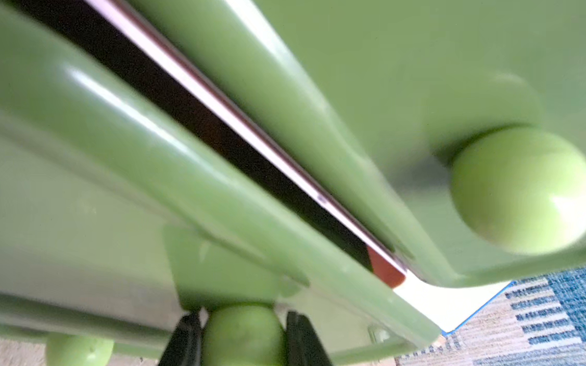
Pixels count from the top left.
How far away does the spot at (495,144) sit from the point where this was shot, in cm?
That's 6.5 centimetres.

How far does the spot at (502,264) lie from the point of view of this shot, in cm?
The depth is 13.7 centimetres.

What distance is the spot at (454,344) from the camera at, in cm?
About 64.5 centimetres.

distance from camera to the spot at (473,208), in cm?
Close to 6.9 centimetres.

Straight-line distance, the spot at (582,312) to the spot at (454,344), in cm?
Estimated: 17.9 centimetres.

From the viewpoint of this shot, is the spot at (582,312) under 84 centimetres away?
Yes

